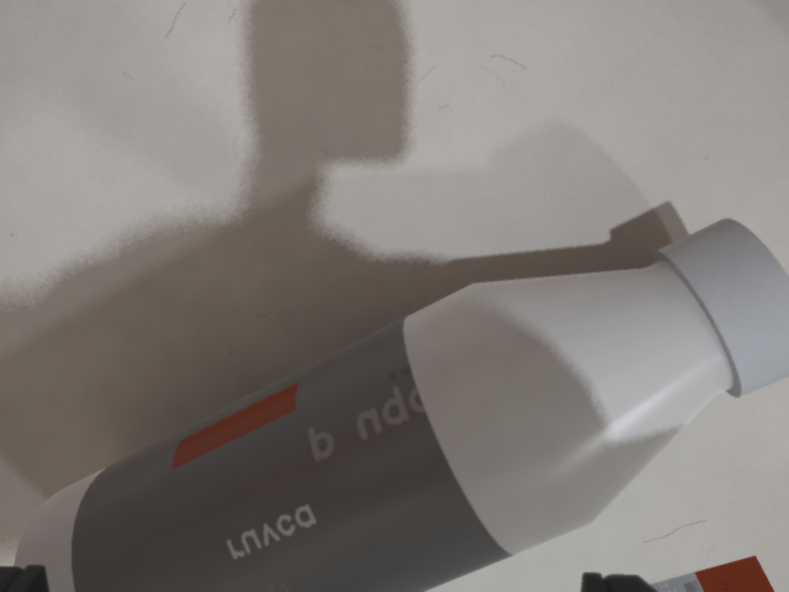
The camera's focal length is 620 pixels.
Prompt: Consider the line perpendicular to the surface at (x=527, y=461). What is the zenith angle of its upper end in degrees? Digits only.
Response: 5

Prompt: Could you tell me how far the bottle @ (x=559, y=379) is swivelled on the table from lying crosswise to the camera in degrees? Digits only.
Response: 29

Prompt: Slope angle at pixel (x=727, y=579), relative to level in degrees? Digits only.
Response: 51

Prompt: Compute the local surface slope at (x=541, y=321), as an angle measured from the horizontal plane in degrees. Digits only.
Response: 58

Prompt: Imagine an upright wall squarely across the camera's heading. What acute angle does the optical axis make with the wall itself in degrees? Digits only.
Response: 15

